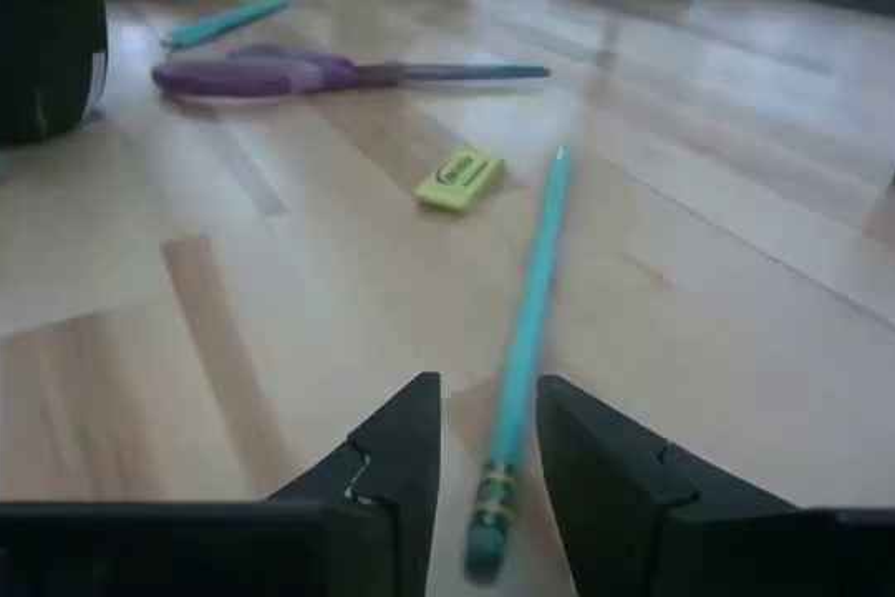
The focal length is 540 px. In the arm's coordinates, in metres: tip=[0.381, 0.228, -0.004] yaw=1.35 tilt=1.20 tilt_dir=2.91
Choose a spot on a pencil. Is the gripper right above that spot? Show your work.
Pencil: pixel (522, 359)
Where the gripper would land: (483, 442)
Offset right in the picture ~ 0.012 m
Offset up in the picture ~ 0.026 m
Picture right, in the arm's axes = (cos(yaw), sin(yaw)) = (cos(1.35), sin(1.35)) = (0.219, 0.976)
Picture up, in the arm's axes = (-sin(yaw), cos(yaw)) = (-0.976, 0.219)
Move = offset right * picture right + offset up * picture up = 0.012 * (0.219, 0.976) + 0.026 * (-0.976, 0.219) = (-0.023, 0.017) m
New position = tip + move = (0.381, 0.228) + (-0.023, 0.017) = (0.358, 0.245) m
Length of the move = sqrt((-0.023)**2 + 0.017**2) = 0.029 m
Lined up (within 0.02 m)? 0.029 >= 0.02, so no
